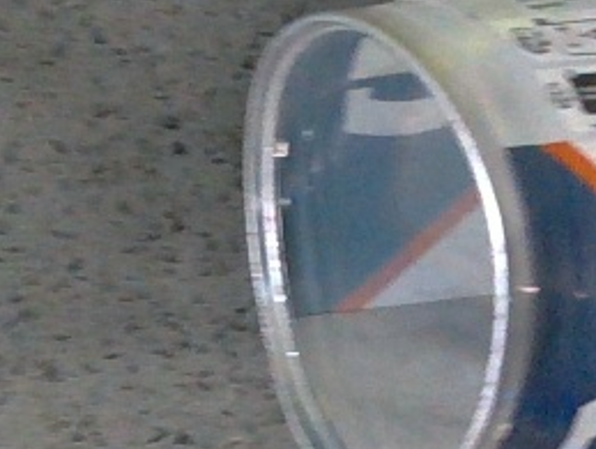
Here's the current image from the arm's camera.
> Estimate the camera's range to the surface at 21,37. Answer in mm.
about 159 millimeters
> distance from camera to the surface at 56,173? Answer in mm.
about 160 millimeters
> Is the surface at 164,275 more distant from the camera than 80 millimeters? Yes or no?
yes
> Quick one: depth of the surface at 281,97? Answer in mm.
about 174 millimeters
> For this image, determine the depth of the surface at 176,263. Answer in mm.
about 168 millimeters
